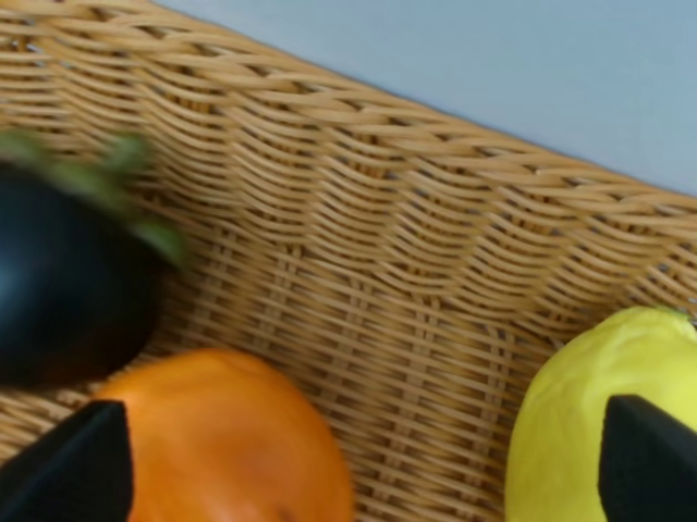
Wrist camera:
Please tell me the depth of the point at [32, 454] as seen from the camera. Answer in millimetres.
95 mm

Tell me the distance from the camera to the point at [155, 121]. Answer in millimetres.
179 mm

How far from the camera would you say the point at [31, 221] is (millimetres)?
148 mm

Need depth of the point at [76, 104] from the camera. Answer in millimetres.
181 mm

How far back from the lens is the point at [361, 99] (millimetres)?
164 mm

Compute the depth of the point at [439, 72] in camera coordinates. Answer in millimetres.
167 mm

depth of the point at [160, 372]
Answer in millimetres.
158 mm

